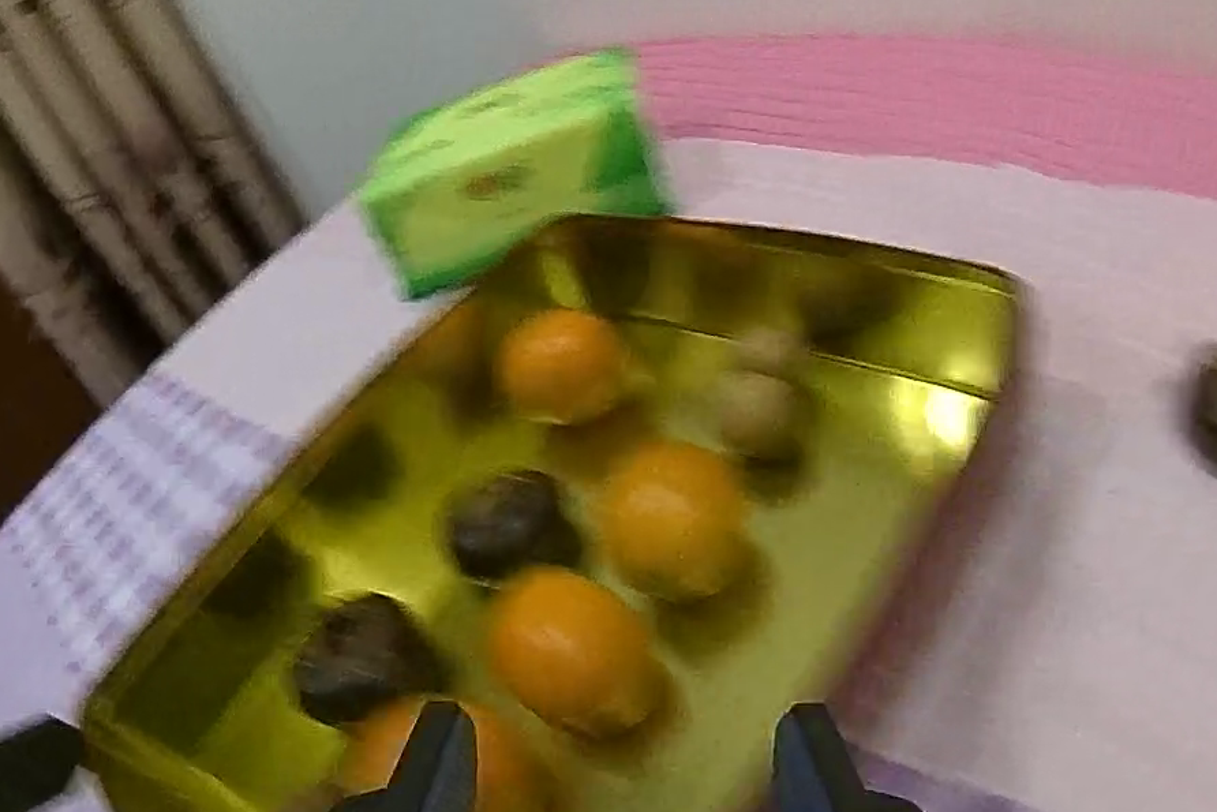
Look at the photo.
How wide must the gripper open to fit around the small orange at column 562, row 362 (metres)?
Around 0.042 m, I'd say.
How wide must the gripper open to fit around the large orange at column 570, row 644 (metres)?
Around 0.045 m, I'd say.
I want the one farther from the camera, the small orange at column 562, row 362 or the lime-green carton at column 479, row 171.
The lime-green carton is deeper.
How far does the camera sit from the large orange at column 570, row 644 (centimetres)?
Its depth is about 18.3 cm.
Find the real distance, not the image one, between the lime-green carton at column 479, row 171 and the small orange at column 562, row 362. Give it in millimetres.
It's about 131 mm.
